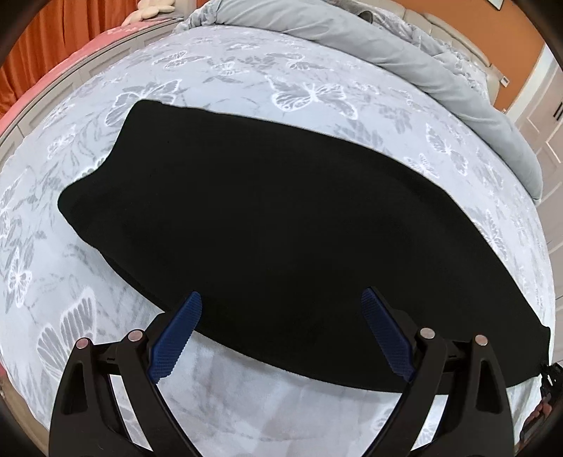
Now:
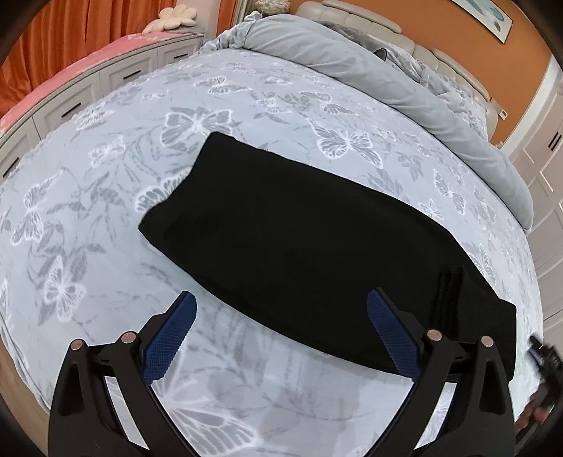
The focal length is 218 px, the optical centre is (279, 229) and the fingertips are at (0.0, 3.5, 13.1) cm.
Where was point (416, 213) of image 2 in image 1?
[401, 169]
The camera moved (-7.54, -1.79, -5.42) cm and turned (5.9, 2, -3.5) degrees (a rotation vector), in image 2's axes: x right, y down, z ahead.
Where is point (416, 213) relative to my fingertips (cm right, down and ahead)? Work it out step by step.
Match in image 1: (401, 169)
Lens distortion: too large to triangulate
Depth ≈ 26.9 cm
Right of the camera ≈ 19.6 cm
Down from the camera ≈ -2.3 cm
From the fingertips = (right, down, depth) - fingertips = (19.6, -2.3, 26.9) - (0.0, 3.5, 13.1) = (19.6, -5.8, 13.8) cm
Between the fingers? no
